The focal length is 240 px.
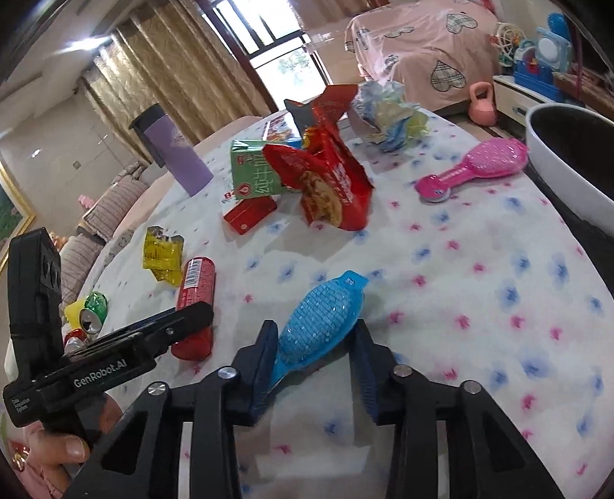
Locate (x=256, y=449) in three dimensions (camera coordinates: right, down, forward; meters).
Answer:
(-0.028, 0.107, 0.095)

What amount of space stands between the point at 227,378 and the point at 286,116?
42.0 centimetres

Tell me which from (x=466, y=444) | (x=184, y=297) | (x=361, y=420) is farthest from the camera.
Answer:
(x=184, y=297)

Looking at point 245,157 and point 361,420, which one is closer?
point 361,420

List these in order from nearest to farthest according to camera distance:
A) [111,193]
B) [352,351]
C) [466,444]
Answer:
[466,444], [352,351], [111,193]

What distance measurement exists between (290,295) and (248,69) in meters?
2.361

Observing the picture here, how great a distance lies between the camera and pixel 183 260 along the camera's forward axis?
26.7 centimetres

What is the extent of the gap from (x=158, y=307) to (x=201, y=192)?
24.0cm

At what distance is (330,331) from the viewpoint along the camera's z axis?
4.18 inches

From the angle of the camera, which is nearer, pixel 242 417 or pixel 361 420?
pixel 242 417

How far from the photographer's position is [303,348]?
0.107 meters

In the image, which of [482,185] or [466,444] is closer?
[466,444]

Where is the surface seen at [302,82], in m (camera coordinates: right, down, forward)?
(-0.082, -2.425, 2.900)

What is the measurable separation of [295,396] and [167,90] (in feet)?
8.542

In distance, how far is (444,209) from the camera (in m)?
0.145

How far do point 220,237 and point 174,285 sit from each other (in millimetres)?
75

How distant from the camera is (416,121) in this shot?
0.635ft

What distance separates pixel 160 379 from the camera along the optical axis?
16.0cm

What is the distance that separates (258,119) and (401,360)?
215.0cm

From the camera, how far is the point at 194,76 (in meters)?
1.601

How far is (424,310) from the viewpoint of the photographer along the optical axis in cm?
11.0

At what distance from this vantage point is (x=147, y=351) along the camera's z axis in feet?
0.330

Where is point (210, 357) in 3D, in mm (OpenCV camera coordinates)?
(-71, 77, 153)
